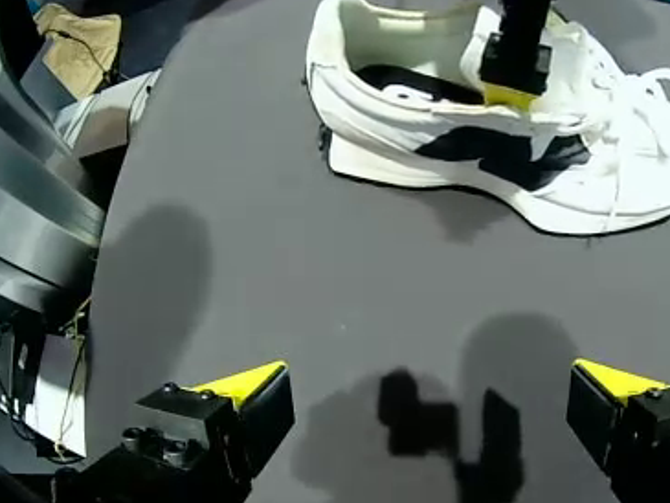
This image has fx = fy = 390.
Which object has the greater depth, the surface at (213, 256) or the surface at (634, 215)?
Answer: The surface at (213, 256).
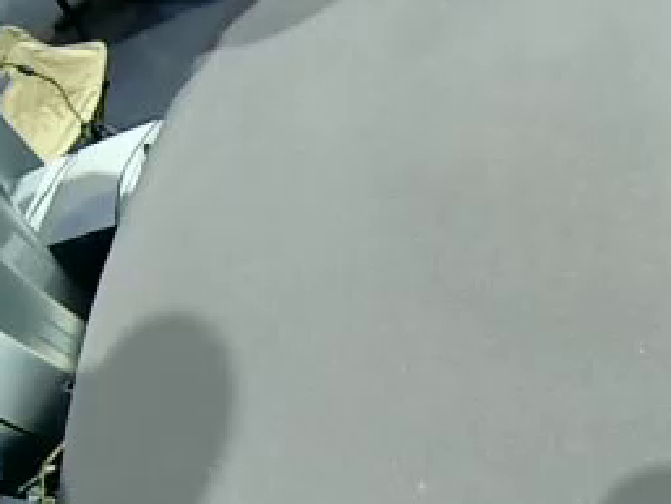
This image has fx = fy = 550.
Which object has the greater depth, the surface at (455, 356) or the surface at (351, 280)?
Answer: The surface at (351, 280).
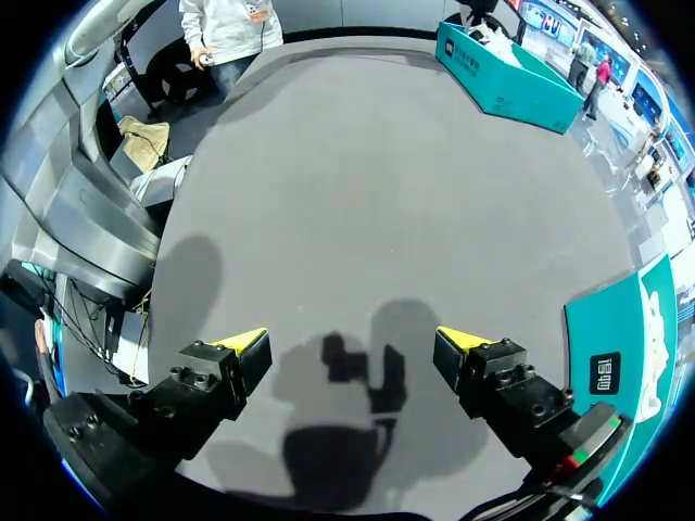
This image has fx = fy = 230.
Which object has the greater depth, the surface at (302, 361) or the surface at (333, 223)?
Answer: The surface at (333, 223).
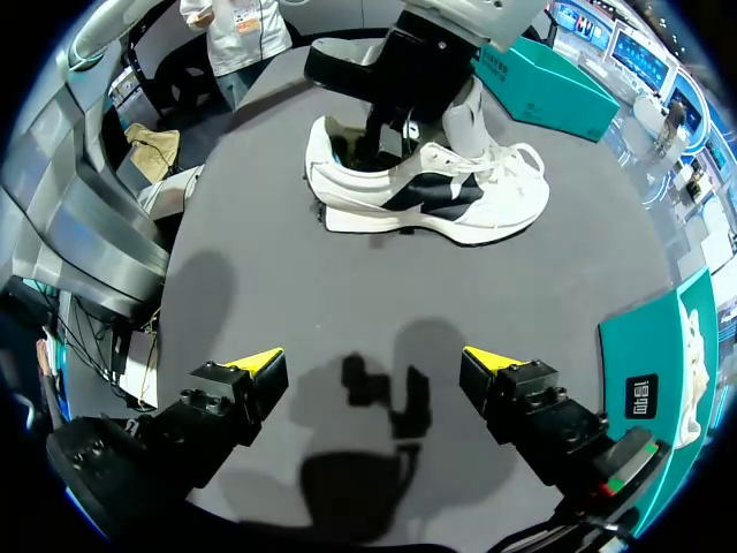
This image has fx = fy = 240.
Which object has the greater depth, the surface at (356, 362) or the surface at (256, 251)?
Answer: The surface at (256, 251).
